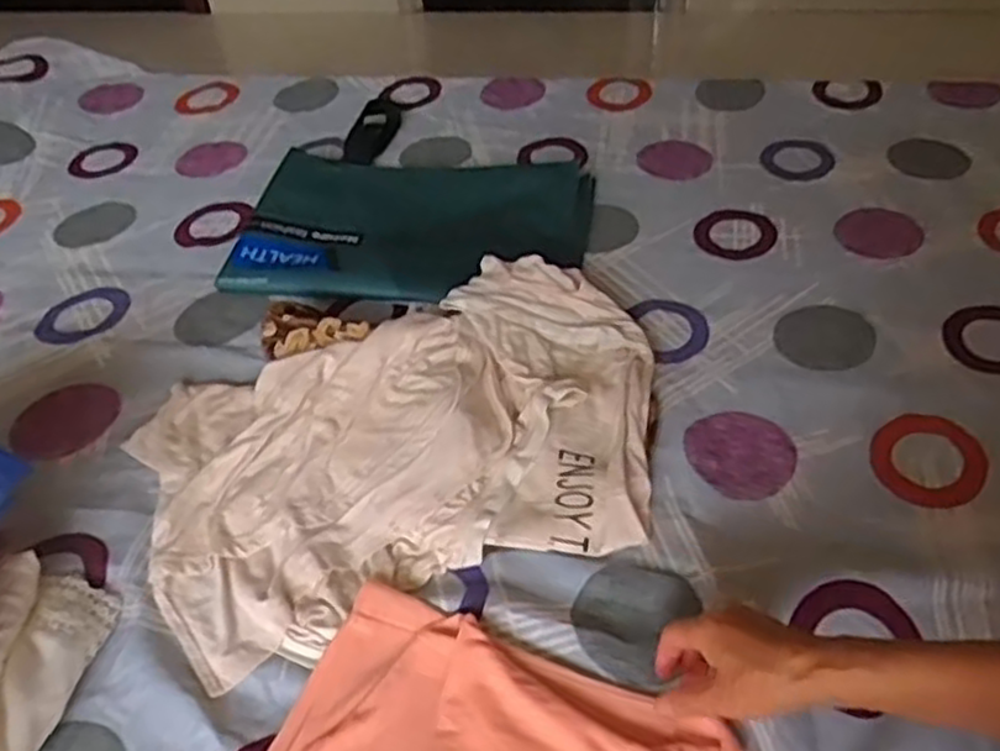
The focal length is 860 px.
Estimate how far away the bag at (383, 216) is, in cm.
96.5
